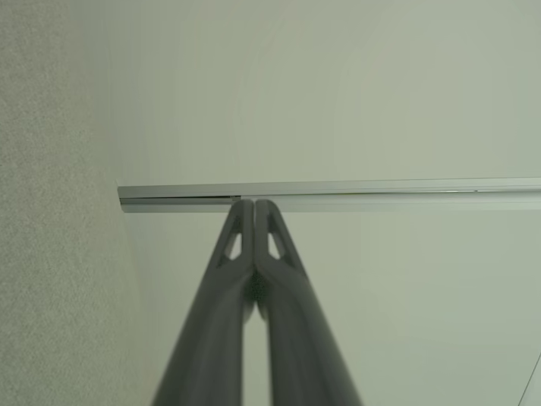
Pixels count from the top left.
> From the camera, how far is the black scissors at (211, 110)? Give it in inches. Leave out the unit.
Not visible
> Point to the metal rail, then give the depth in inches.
(423, 187), 29.2 inches
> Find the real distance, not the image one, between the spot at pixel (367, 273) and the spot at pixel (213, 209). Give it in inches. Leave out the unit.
14.4
